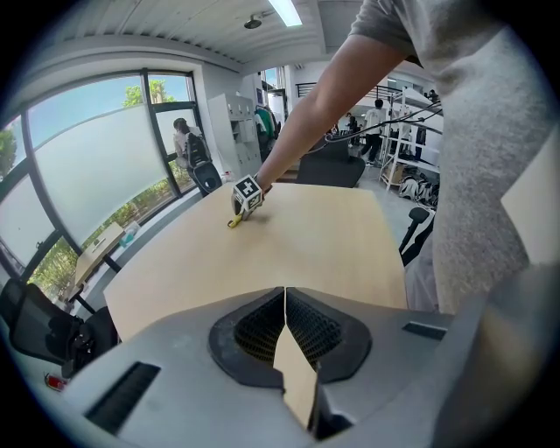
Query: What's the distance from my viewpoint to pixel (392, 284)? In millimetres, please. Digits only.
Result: 280
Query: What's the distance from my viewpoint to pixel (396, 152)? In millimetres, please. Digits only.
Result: 1866
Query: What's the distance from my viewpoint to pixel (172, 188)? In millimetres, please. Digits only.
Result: 1871
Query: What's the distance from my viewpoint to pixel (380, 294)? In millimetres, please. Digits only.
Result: 268
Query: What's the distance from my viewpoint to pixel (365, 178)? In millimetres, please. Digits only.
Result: 2830
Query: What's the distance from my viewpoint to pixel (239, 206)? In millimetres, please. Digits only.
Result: 514
